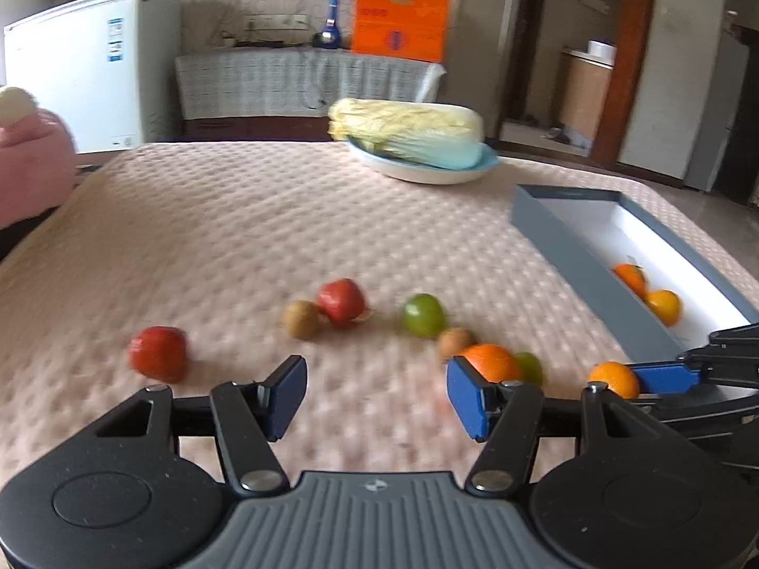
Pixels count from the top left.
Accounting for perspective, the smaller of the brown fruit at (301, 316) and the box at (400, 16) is the brown fruit.
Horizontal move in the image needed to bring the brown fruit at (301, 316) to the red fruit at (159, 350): left.
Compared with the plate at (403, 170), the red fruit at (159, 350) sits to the left in the photo.
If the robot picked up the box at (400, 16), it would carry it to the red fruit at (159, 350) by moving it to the left in the frame.
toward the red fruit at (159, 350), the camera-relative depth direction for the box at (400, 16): closer
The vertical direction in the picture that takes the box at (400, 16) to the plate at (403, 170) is down.
